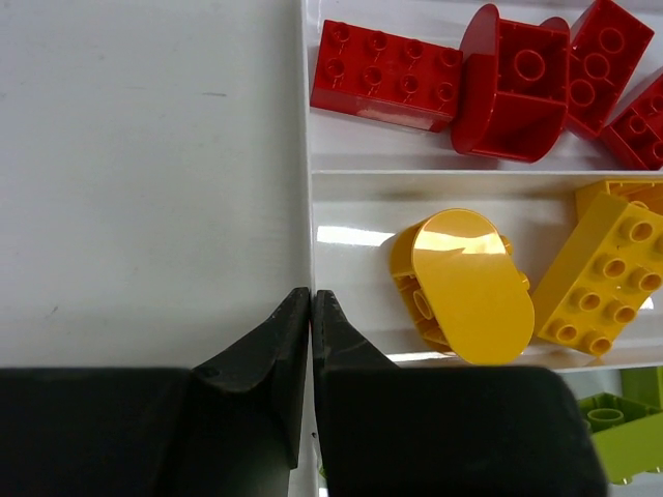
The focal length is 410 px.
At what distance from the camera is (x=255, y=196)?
0.589 feet

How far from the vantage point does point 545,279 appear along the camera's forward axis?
0.574 feet

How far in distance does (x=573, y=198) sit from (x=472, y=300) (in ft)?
0.286

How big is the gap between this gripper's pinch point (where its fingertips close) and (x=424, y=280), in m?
0.040

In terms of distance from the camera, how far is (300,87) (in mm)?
182

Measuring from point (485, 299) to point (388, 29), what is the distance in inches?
5.39

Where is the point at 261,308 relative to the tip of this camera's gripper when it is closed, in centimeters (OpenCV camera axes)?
(-2.5, 0.7, 2.6)

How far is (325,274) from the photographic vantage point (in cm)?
17.7

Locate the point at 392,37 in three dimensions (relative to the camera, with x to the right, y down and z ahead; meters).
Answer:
(0.024, -0.091, 0.169)

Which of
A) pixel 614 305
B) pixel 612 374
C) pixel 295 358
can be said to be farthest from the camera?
pixel 612 374

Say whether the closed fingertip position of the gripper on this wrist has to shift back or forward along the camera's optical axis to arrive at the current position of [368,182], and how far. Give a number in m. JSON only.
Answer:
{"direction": "forward", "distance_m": 0.021}

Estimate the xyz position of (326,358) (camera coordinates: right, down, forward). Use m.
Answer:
(-0.001, 0.022, 0.084)

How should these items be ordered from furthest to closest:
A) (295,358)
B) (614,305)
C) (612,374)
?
(612,374), (614,305), (295,358)

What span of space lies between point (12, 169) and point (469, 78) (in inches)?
7.61

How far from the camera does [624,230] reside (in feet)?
0.504

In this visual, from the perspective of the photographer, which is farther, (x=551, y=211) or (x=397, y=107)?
(x=551, y=211)

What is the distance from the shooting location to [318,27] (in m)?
0.190

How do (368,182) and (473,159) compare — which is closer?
(368,182)

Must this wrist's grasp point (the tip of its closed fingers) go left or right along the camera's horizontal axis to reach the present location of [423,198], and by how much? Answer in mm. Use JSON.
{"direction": "right", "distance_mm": 46}

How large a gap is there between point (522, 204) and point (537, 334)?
0.063 meters

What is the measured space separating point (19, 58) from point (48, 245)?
0.082 m

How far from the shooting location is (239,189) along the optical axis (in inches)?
7.04

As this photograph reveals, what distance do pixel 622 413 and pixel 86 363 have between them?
221 millimetres

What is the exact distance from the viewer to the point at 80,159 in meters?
0.170

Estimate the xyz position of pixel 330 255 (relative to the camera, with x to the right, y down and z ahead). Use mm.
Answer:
(-1, 0, 179)

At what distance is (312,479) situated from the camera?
6.66 inches

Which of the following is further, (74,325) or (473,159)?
(473,159)
